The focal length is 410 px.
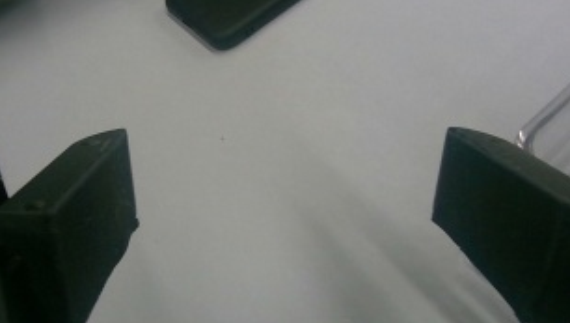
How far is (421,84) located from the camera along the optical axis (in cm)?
20.4

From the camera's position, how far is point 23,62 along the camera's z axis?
28.8cm

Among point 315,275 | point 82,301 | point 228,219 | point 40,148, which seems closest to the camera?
point 82,301

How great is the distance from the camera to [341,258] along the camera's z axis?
0.17 meters

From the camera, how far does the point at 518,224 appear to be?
0.08 meters

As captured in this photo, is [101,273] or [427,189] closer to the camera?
[101,273]

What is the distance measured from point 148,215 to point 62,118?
0.342ft

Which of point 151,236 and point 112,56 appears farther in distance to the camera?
point 112,56

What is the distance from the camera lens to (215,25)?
0.25 meters

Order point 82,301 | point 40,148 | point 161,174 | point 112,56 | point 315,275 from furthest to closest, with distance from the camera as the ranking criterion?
point 112,56
point 40,148
point 161,174
point 315,275
point 82,301

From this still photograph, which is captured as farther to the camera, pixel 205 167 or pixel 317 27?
pixel 317 27

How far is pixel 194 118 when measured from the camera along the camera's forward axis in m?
0.22

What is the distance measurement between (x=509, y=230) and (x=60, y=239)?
0.08 m

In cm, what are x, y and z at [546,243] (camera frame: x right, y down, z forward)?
(4.5, 1.4, 7.4)

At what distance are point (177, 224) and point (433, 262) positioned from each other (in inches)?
4.39

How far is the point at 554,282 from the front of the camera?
0.242 feet

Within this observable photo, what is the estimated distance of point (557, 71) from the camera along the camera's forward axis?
0.633 feet

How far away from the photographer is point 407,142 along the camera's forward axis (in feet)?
0.62

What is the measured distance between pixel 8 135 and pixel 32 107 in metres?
0.02

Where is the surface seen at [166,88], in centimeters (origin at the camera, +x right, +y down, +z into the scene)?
(-7.2, -4.4, 24.1)

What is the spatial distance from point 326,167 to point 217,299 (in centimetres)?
7.6

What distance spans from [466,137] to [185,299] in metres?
0.13

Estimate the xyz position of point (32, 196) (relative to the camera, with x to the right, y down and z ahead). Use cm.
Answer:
(-4.3, 0.6, 6.7)
